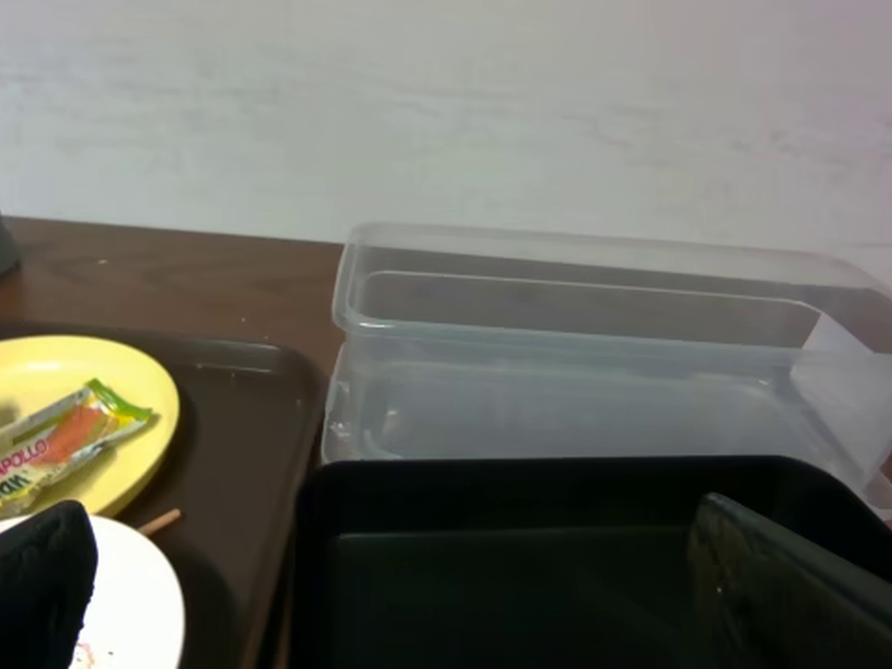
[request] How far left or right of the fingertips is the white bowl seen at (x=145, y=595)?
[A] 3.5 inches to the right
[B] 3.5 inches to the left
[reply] [B]
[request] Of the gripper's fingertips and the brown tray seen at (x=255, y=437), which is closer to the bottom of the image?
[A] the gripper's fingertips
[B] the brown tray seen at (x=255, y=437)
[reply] [A]
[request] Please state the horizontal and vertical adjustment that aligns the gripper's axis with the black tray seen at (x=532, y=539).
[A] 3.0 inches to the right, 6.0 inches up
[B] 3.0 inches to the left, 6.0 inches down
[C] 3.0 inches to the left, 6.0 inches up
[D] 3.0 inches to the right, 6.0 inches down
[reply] [D]
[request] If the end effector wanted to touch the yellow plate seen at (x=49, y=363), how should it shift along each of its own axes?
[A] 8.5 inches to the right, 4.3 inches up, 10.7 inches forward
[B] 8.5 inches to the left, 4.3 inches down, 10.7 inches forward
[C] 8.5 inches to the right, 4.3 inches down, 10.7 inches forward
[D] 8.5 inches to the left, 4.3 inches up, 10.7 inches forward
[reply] [B]
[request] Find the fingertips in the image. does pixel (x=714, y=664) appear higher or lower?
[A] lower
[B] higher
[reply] [A]
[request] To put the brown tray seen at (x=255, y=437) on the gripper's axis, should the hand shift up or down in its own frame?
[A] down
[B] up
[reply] [A]
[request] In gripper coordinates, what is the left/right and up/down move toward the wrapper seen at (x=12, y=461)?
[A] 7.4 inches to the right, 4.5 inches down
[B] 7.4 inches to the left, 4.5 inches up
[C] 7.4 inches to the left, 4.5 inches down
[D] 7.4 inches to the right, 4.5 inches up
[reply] [C]
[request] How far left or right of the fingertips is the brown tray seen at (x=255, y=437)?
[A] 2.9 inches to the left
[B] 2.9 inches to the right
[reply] [A]
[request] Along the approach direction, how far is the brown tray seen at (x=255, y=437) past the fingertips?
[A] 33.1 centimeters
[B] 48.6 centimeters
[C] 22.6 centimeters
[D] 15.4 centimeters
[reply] [C]
